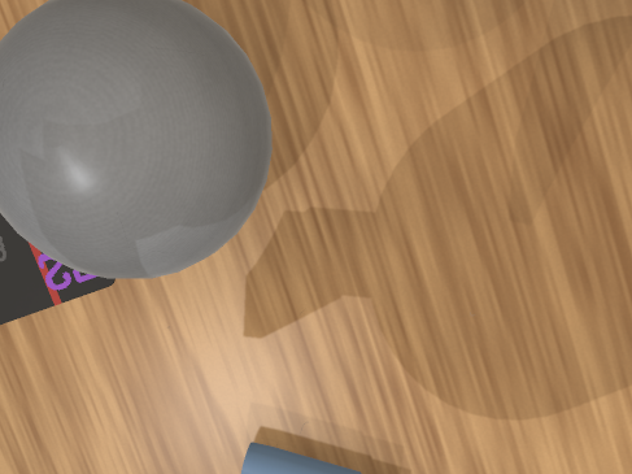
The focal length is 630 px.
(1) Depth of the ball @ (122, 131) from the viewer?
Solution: The camera is 115 millimeters from the ball @ (122, 131).
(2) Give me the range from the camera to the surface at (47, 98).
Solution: 115 millimeters or so.
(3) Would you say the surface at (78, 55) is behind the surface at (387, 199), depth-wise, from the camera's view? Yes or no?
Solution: no
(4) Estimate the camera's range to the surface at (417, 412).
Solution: 183 millimeters.
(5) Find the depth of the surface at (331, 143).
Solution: Looks like 174 millimeters.
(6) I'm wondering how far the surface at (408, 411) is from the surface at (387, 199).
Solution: ~62 millimeters
